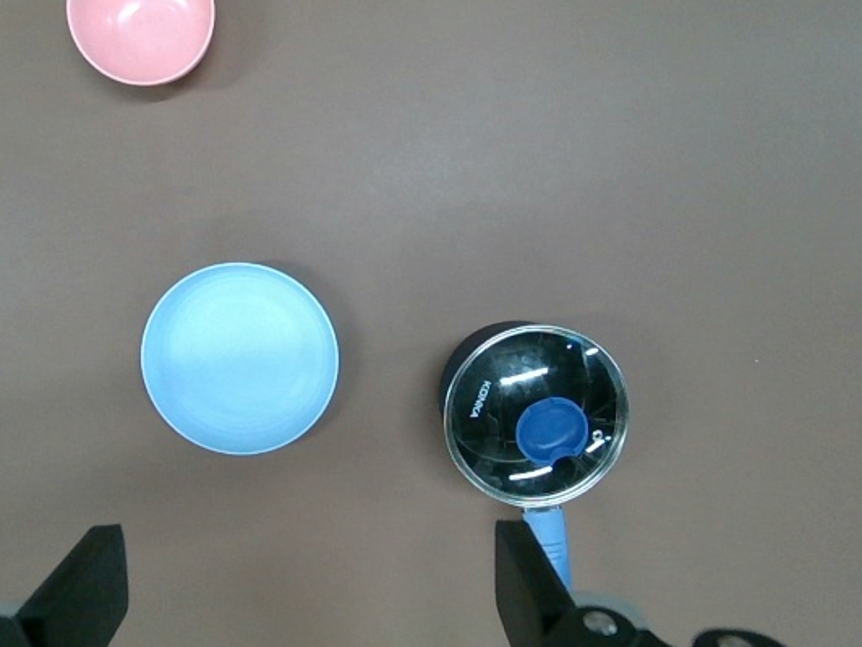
The blue plate appears at a camera distance of 65.5 cm.
The span of the blue plate from edge to edge is 19.9 cm.
